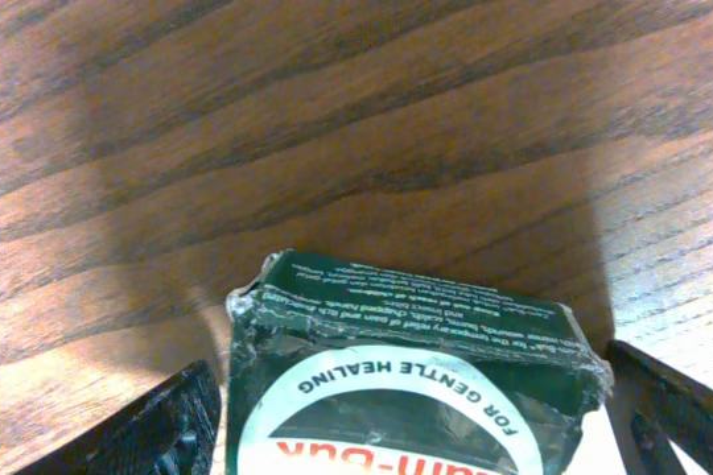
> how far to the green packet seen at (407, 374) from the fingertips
It measures 28 millimeters.
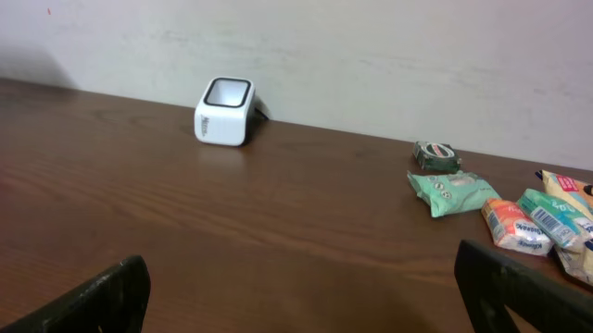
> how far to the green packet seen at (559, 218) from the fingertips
It measures 377 millimeters.
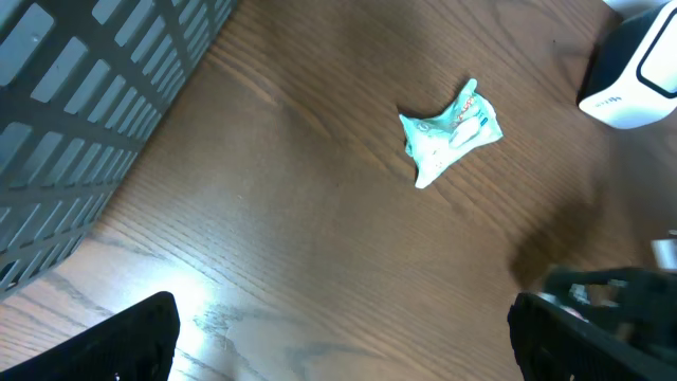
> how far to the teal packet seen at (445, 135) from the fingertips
It measures 303 millimeters.
